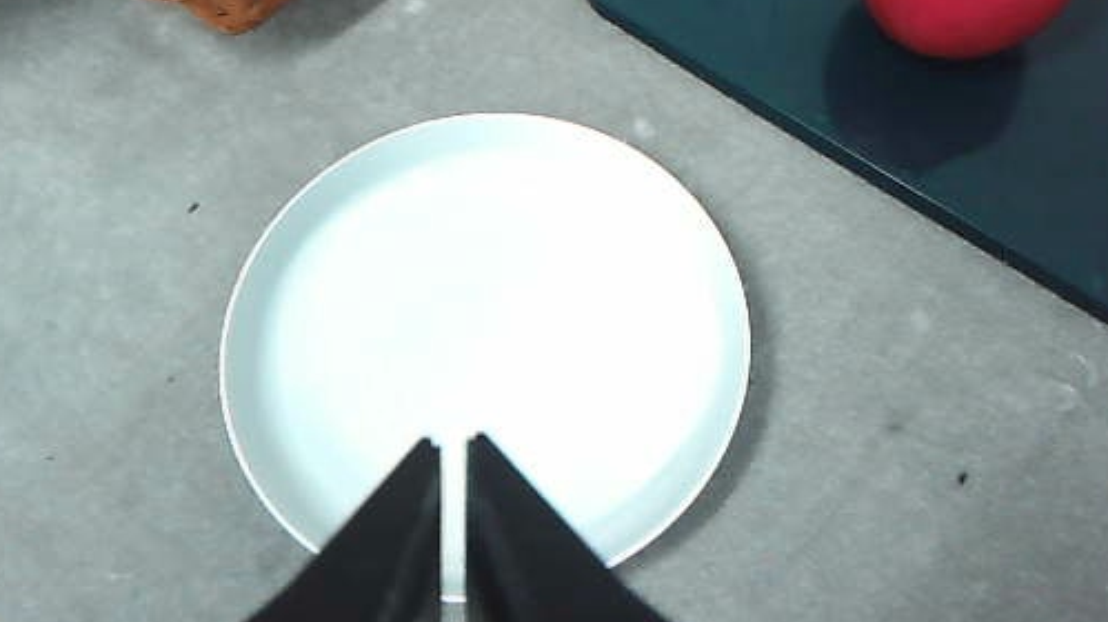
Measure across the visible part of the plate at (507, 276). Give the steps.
Real span ~ 18.4 cm
Edge pixels: (225, 410), (743, 291)
Span in pixels = sqrt((743 - 225)**2 + (410 - 291)**2) = 531 px
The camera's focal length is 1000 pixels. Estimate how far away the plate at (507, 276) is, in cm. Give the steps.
Distance = focal length * real span / span in pixels = 1000 * 18.4 / 531 = 34.7 cm
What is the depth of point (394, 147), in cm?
39.9
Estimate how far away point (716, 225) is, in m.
0.38
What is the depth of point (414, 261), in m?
0.39
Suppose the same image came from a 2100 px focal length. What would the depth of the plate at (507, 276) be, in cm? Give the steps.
Distance = focal length * real span / span in pixels = 2100 * 18.4 / 531 = 72.8 cm
